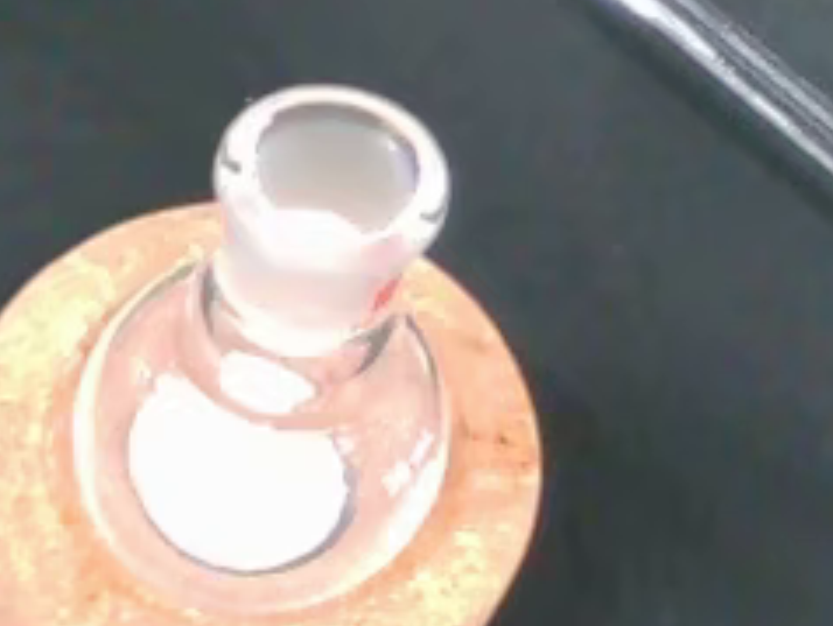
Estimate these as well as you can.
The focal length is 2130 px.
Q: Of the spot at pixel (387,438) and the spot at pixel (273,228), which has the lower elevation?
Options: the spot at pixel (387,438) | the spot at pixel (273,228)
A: the spot at pixel (387,438)
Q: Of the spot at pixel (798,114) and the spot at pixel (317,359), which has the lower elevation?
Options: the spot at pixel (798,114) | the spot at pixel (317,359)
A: the spot at pixel (798,114)
